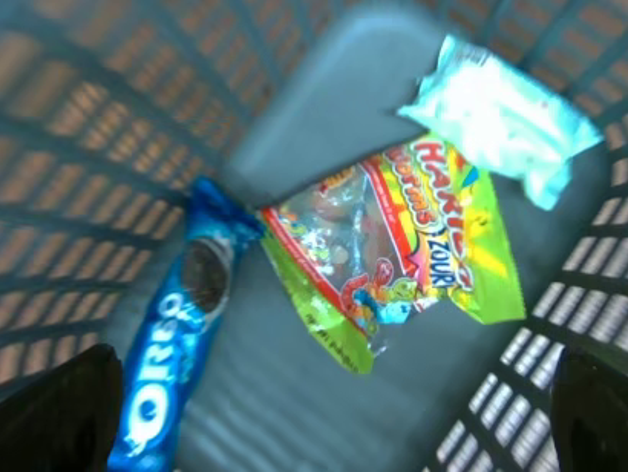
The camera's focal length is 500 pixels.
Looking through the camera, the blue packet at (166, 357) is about 30.1 centimeters away.
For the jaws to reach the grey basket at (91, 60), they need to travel 9.8 centimeters left, 3.3 centimeters up and 13.8 centimeters forward.
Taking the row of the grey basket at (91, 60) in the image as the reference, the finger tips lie below it.
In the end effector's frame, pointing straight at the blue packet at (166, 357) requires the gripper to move down.
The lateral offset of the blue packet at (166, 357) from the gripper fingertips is 9.9 centimeters left.
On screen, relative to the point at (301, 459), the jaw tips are higher.
